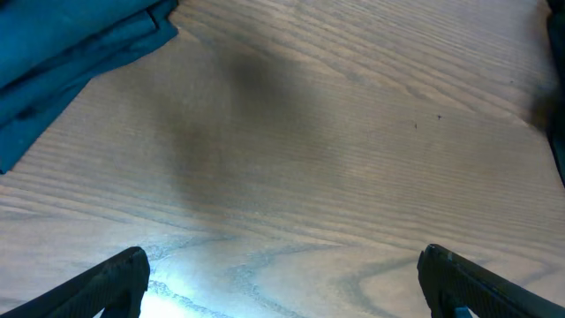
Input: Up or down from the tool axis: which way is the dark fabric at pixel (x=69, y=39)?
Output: up
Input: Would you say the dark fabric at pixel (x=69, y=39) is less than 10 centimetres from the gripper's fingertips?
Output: no
